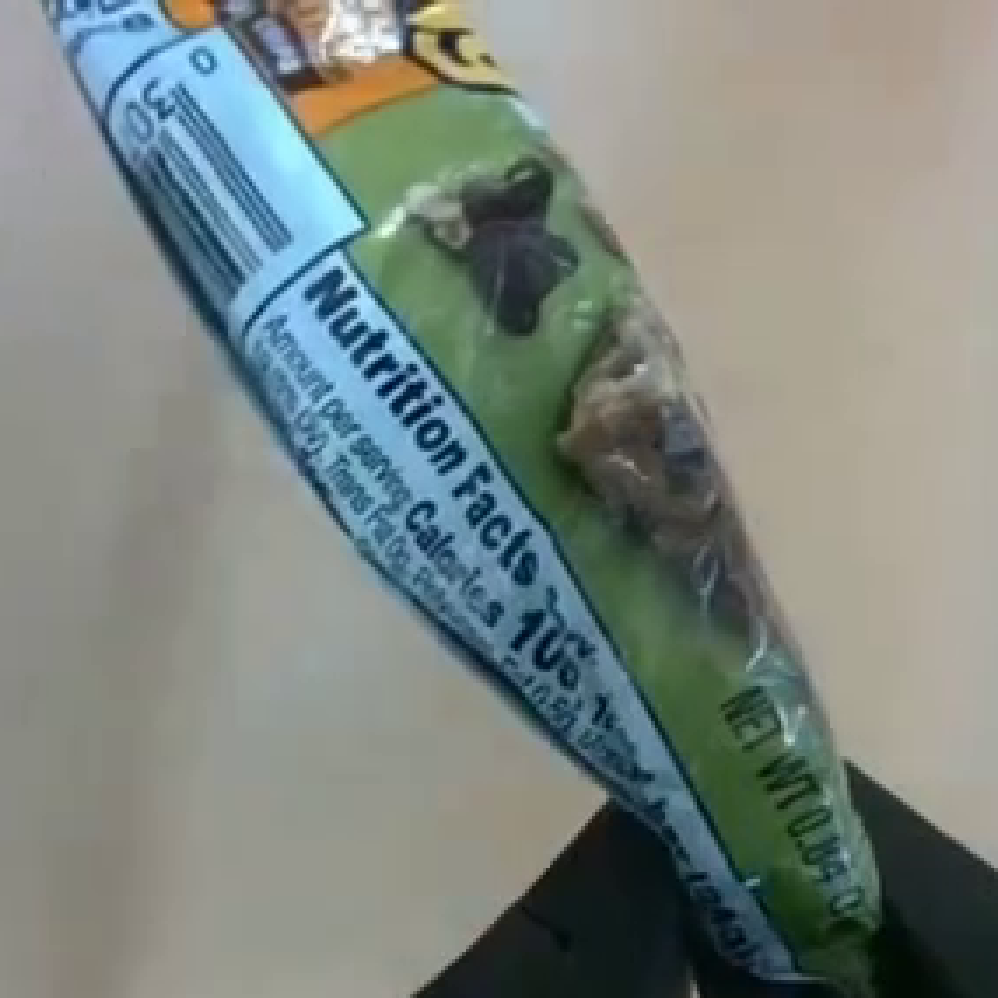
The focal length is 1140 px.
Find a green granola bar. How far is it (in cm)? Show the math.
Position in the image: (506, 495)
Opposite edges: (453, 646), (727, 477)
Size in pixels = sqrt((727 - 453)^2 + (646 - 477)^2) = 322 px
True size: about 2.3 cm
Distance from the camera = focal length * true size / size in pixels = 1140 * 2.3 / 322 = 8.1 cm
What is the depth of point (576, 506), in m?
0.08
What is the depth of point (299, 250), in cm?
7.6
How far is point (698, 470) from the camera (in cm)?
7.9
